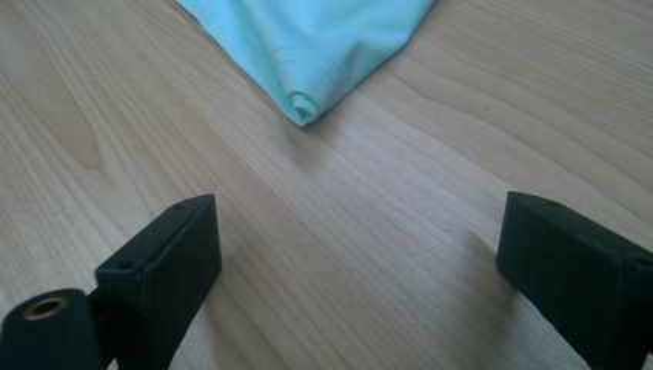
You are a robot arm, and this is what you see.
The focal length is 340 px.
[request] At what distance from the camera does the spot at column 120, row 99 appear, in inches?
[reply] 5.2
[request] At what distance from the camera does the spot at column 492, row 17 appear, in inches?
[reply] 6.1
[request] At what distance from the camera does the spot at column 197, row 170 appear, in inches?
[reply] 4.6
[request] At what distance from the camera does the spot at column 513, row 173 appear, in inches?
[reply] 4.5
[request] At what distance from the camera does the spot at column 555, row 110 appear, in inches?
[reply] 5.1
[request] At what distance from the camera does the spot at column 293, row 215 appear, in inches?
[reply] 4.3
